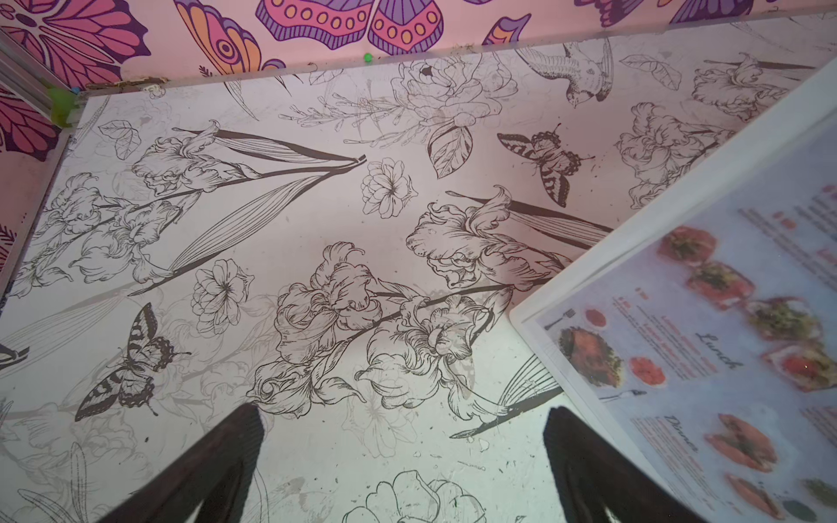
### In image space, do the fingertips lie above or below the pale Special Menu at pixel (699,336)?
below

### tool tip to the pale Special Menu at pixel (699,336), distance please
around 5.4 inches

